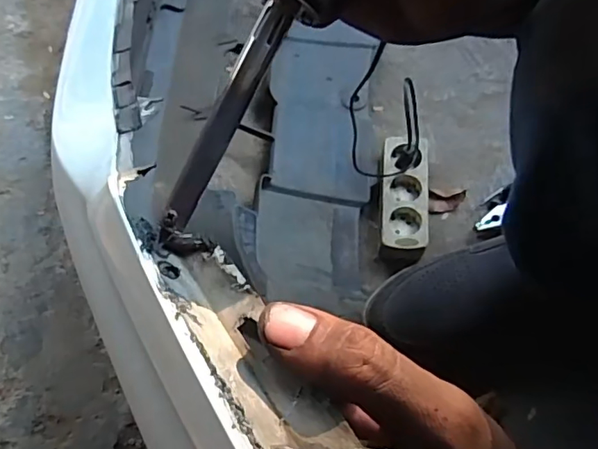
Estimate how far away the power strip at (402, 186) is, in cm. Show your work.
Edge pixels: (404, 136), (404, 250)
Physical size ~ 14.3 cm
Apparent size = 250 - 136 = 114 px
Focal length ~ 520 px
Distance = focal length * physical size / apparent size = 520 * 14.3 / 114 = 65.2 cm
